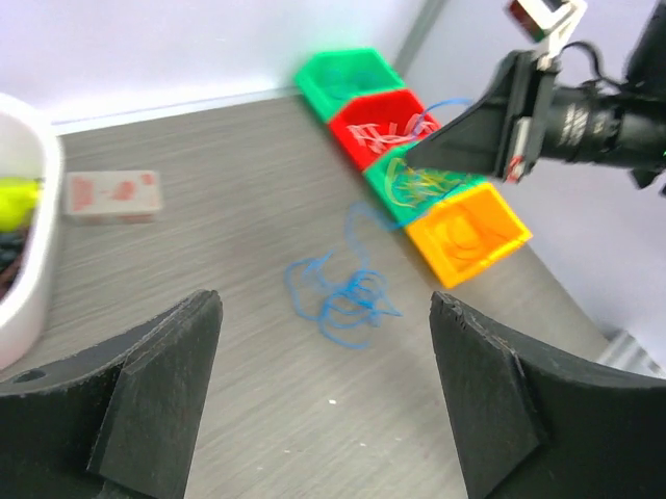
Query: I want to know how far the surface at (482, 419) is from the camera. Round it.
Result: about 10 cm
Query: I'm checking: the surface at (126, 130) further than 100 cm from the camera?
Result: no
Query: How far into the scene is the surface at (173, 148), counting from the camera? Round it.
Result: about 63 cm
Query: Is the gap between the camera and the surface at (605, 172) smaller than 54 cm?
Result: no
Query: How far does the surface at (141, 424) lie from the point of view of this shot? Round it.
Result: about 9 cm
